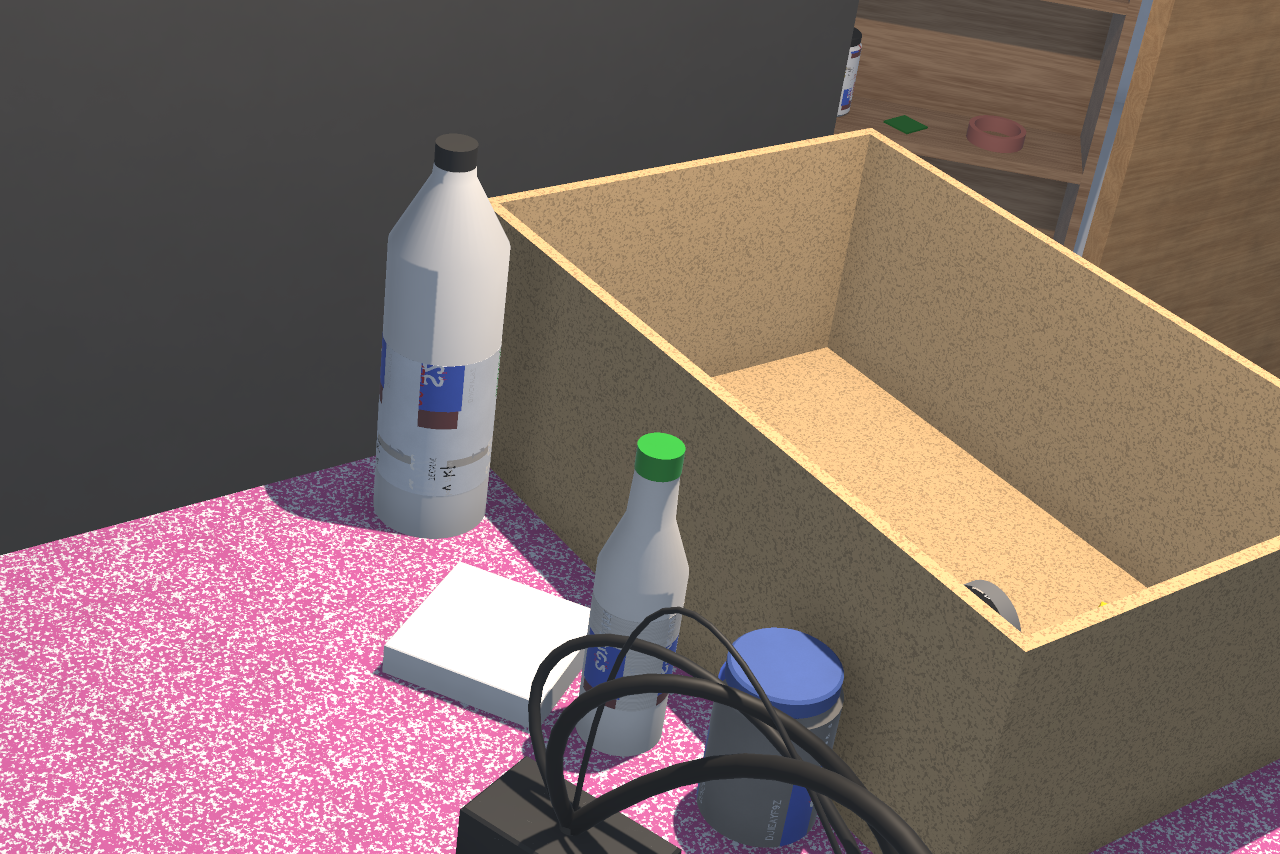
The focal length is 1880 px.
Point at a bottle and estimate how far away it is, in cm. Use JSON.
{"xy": [441, 351], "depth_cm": 135.5}
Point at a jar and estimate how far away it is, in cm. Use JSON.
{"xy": [795, 690], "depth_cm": 115.1}
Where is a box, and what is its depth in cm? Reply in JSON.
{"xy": [488, 643], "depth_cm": 130.9}
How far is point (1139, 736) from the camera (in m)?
1.20
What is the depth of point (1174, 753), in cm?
123.9
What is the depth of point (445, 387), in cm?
137.2
